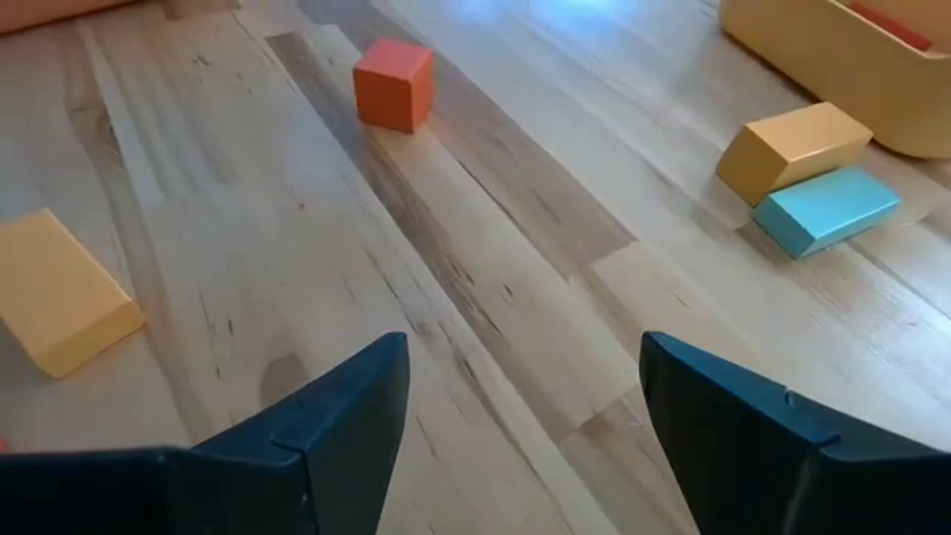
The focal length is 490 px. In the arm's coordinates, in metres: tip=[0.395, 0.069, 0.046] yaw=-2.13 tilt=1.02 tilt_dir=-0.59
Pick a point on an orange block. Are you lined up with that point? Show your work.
Orange block: pixel (792, 146)
Spot straight below the gripper: (507, 438)
Gap right in the picture ≈ 0.130 m
Gap up in the picture ≈ 0.125 m
Picture right, in the arm's axes = (cos(yaw), sin(yaw)) = (cos(-2.13), sin(-2.13)) = (-0.531, -0.848)
Picture up, in the arm's axes = (-sin(yaw), cos(yaw)) = (0.848, -0.531)
Move = gap right · picture right + gap up · picture up = 0.130 · (-0.531, -0.848) + 0.125 · (0.848, -0.531) = (0.037, -0.177) m
Goal = tip + move = (0.395, 0.069) + (0.037, -0.177) = (0.432, -0.108) m
Length of the move = √(0.037² + (-0.177)²) = 0.181 m
Lined up (within 0.02 m)? 0.181 ≥ 0.02, so no
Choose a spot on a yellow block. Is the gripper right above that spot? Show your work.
Yellow block: pixel (61, 303)
Spot straight below the gripper: (507, 438)
Gap right in the picture ≈ -0.144 m
Gap up in the picture ≈ 0.032 m
Picture right, in the arm's axes = (cos(yaw), sin(yaw)) = (cos(-2.13), sin(-2.13)) = (-0.531, -0.848)
Picture up, in the arm's axes = (-sin(yaw), cos(yaw)) = (0.848, -0.531)
Move = gap right · picture right + gap up · picture up = -0.144 · (-0.531, -0.848) + 0.032 · (0.848, -0.531) = (0.104, 0.105) m
Goal = tip + move = (0.395, 0.069) + (0.104, 0.105) = (0.499, 0.174) m
Length of the move = √(0.104² + 0.105²) = 0.148 m
Lined up (within 0.02 m)? 0.148 ≥ 0.02, so no
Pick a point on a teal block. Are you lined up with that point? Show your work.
Teal block: pixel (828, 208)
Spot straight below the gripper: (507, 438)
Gap right in the picture ≈ 0.145 m
Gap up in the picture ≈ 0.100 m
Picture right, in the arm's axes = (cos(yaw), sin(yaw)) = (cos(-2.13), sin(-2.13)) = (-0.531, -0.848)
Picture up, in the arm's axes = (-sin(yaw), cos(yaw)) = (0.848, -0.531)
Move = gap right · picture right + gap up · picture up = 0.145 · (-0.531, -0.848) + 0.100 · (0.848, -0.531) = (0.008, -0.176) m
Goal = tip + move = (0.395, 0.069) + (0.008, -0.176) = (0.403, -0.107) m
Length of the move = √(0.008² + (-0.176)²) = 0.176 m
Lined up (within 0.02 m)? 0.176 ≥ 0.02, so no
